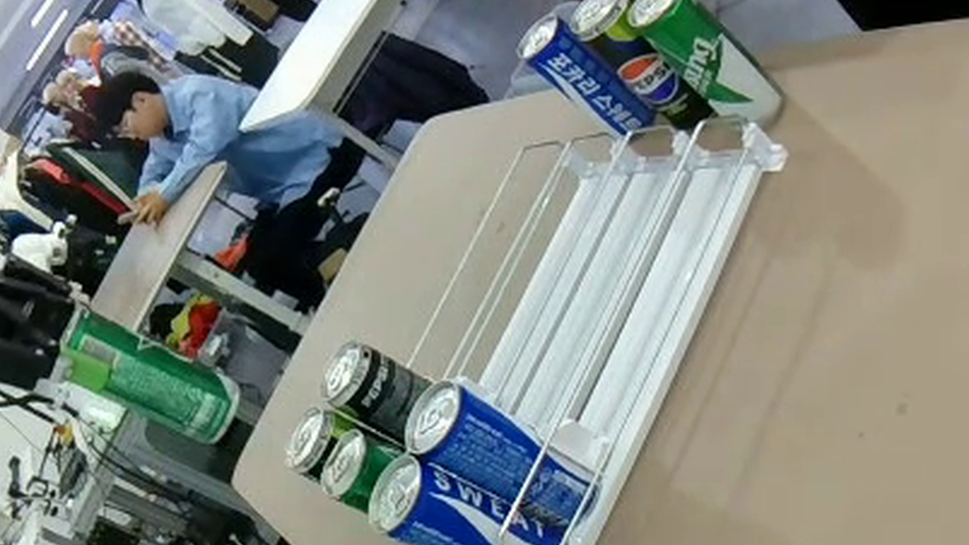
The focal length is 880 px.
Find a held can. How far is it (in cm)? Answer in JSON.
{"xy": [141, 377], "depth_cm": 59.0}
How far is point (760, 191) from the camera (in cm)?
60.8
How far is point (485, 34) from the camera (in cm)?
371.4
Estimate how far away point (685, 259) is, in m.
0.638
